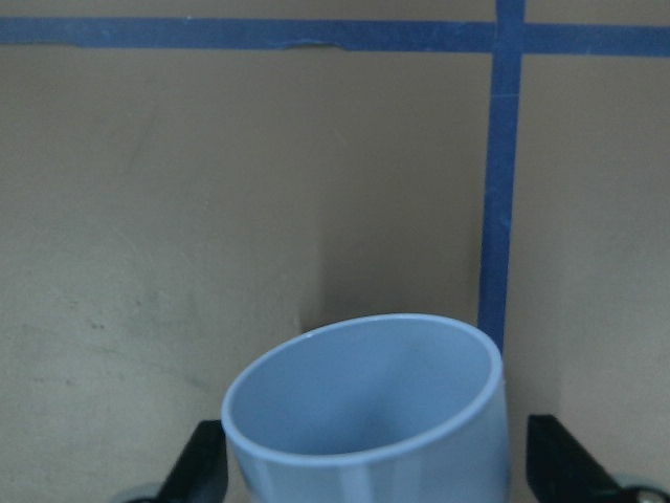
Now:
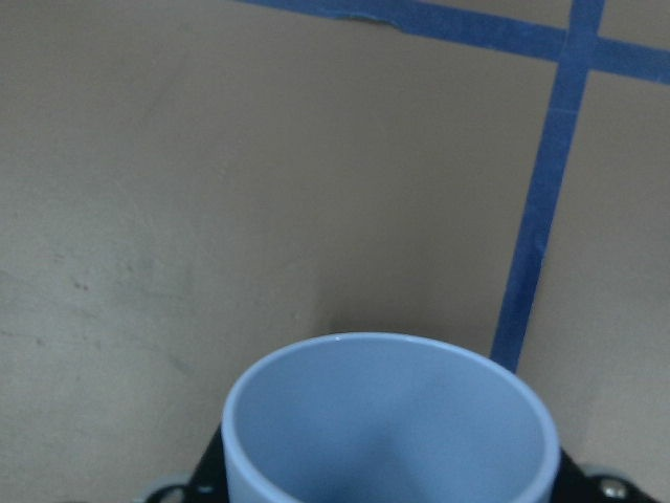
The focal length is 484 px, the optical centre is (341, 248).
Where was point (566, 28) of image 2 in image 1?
[494, 21]
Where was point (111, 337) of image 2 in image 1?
[132, 368]
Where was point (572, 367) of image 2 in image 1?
[555, 328]
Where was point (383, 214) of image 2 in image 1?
[357, 216]
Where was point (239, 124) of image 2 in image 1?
[213, 157]
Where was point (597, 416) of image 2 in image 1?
[586, 369]
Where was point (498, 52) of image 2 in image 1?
[436, 53]
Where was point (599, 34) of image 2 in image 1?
[525, 20]
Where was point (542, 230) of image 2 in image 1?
[505, 207]
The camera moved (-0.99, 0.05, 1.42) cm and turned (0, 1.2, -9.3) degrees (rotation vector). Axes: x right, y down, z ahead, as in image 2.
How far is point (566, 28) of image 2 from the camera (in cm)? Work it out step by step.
In image 1: (494, 21)
Lens distortion: small
With the camera's turn undone = (494, 21) rotated by (0, -1.2, 9.3) degrees = (517, 49)
Parallax in x = 517 − 566 = -49 px
Pixels from centre = 517 − 341 = 176 px
Depth = (focal length × move right − pixels from centre × move ahead) / parallax = (484 × (-0.99) − 176 × 1.42) / (-49) = (-479.16 − 249.92) / (-49) = -729.08 / (-49) = 14.9 cm
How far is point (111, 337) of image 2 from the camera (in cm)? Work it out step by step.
In image 1: (132, 368)
Lens distortion: small
With the camera's turn undone = (132, 368) rotated by (0, -1.2, 9.3) degrees = (103, 333)
Parallax in x = 103 − 111 = -8 px, too small to triangulate
Depth by eye ≈ 16.7 cm
